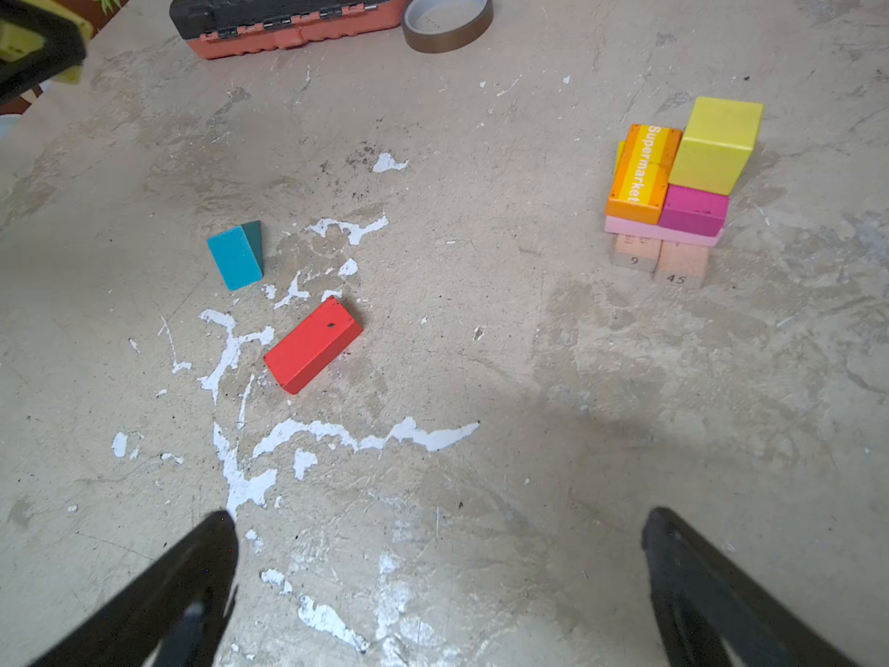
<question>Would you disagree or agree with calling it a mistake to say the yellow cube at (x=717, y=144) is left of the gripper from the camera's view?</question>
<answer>Agree</answer>
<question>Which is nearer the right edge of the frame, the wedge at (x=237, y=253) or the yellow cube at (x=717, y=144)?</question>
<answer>The yellow cube</answer>
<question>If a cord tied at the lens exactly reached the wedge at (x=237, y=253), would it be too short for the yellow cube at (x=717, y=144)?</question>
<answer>No</answer>
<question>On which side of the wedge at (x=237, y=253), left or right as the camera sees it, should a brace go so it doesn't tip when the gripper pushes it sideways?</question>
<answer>Left</answer>
